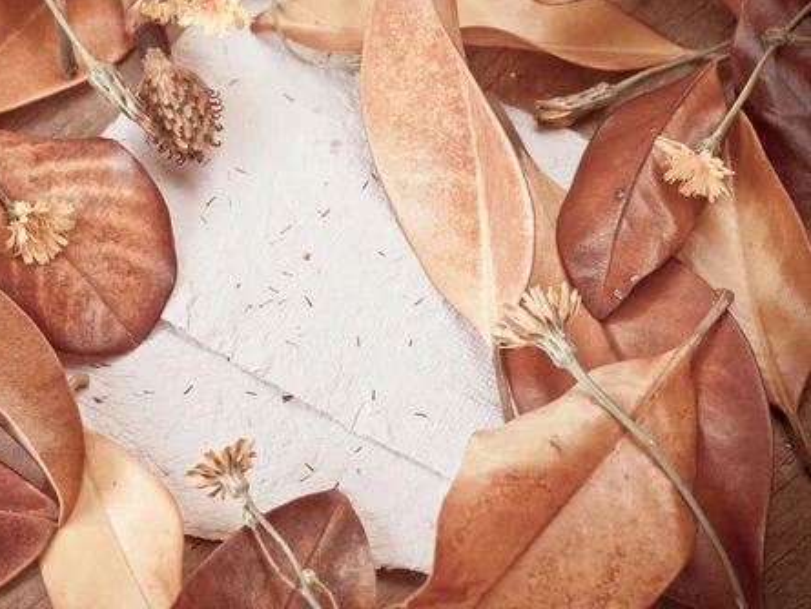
> How wide must the gripper open to fit around the dried flower at (179,108)? (Unit: mm)
Approximately 20 millimeters.
